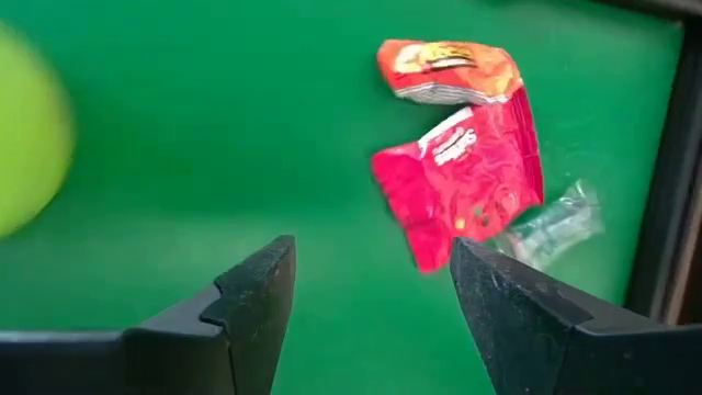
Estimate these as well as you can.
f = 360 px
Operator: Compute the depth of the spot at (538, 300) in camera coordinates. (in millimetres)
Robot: I'd say 67 mm.
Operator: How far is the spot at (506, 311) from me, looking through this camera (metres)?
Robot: I'd estimate 0.077 m.
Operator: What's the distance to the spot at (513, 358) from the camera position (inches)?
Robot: It's roughly 3.0 in from the lens.
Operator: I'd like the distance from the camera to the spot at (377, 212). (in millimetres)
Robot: Maybe 209 mm.
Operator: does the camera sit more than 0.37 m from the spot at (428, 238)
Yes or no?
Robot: no
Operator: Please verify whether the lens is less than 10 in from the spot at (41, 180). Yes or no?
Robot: yes
